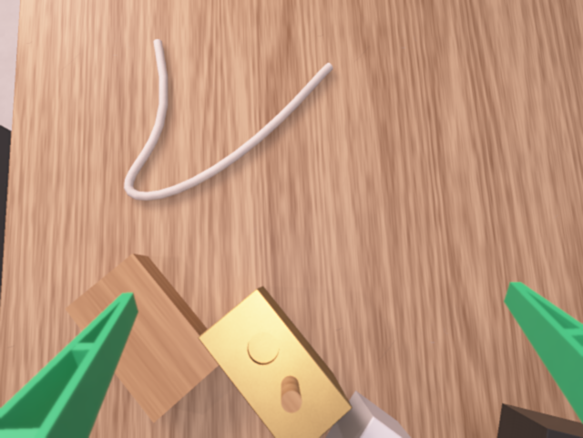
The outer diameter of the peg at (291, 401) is 0.8 cm.
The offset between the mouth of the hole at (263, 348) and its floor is 0.5 cm.
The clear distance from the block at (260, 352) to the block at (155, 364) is 0.8 cm.
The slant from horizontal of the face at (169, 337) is 0°.
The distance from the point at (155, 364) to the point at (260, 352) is 7.2 cm.
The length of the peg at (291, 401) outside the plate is 2.5 cm.
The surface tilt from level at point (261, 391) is 0°.
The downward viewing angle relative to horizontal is 81°.
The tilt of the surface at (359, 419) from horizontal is 90°.
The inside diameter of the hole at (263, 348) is 1.5 cm.
